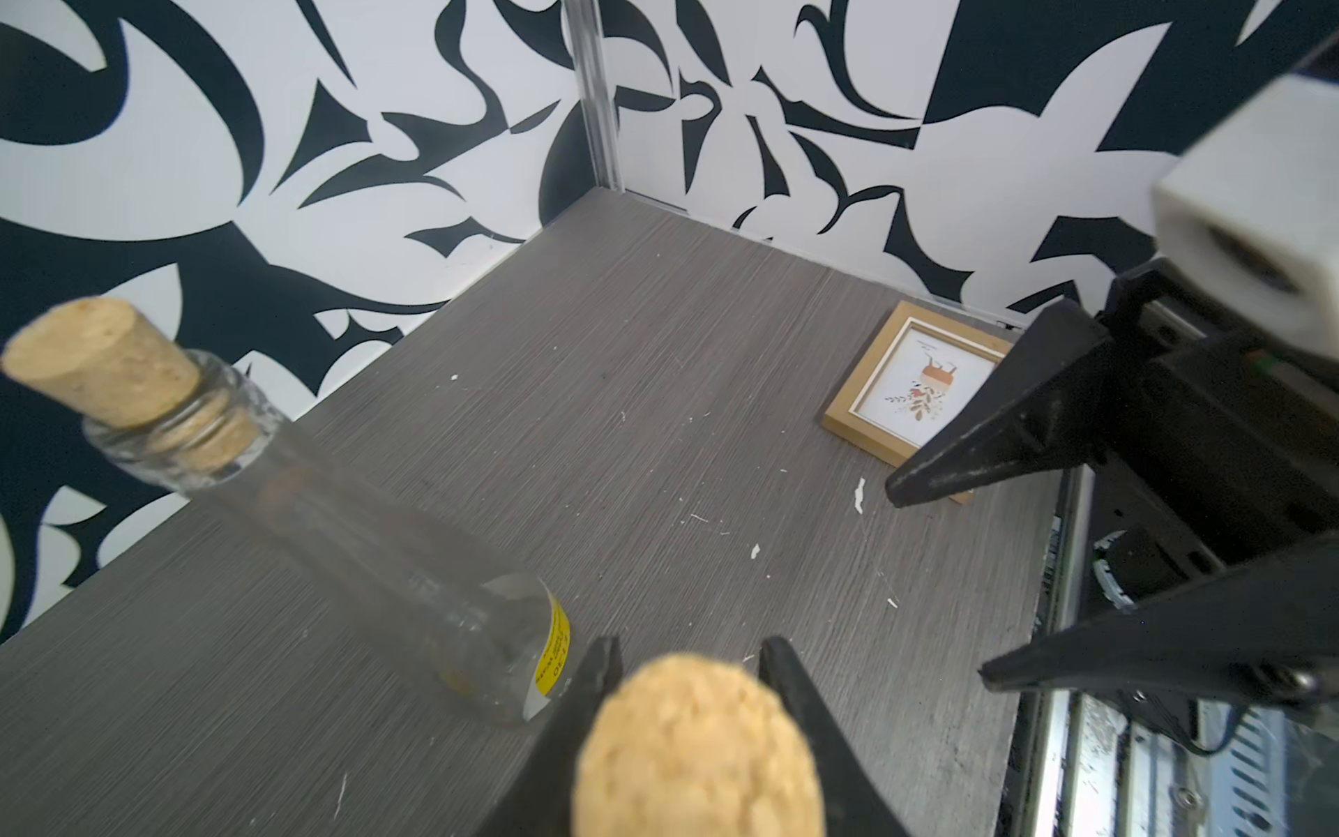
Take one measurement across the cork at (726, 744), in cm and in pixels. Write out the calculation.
Real size ≈ 3.1 cm
Edges: (584, 744), (807, 744)
Apparent size = 807 − 584 = 223 px
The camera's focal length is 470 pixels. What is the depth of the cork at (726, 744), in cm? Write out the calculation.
Distance = focal length × real size / apparent size = 470 × 3.1 / 223 = 6.5 cm
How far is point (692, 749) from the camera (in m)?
0.060
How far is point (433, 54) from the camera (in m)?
0.528
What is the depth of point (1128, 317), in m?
0.139
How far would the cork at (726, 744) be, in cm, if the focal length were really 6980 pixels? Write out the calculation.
Distance = focal length × real size / apparent size = 6980 × 3.1 / 223 = 97.0 cm
